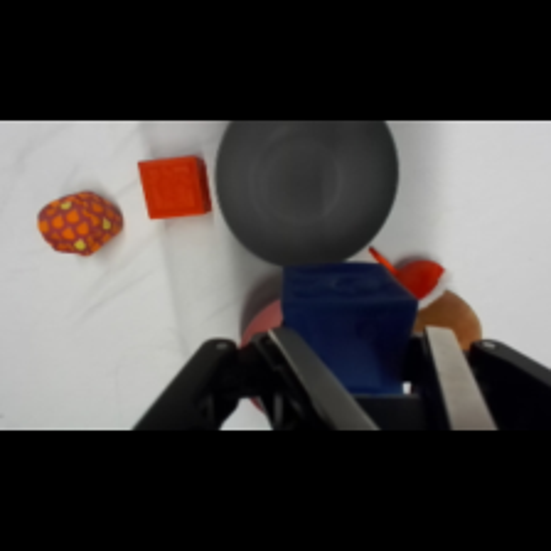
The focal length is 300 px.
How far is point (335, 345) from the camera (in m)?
0.12
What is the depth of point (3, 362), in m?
0.38
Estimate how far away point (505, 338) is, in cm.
39.3
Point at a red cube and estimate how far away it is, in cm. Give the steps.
Pixel: (173, 188)
Edge pixels: (142, 191), (206, 184)
Size in pixels = sqrt((206 - 142)**2 + (191 - 184)**2) = 64 px
True size ~ 6.0 cm
Depth = focal length * true size / size in pixels = 300 * 6.0 / 64 = 28.1 cm
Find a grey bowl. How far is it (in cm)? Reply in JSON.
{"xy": [291, 193], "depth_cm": 33.4}
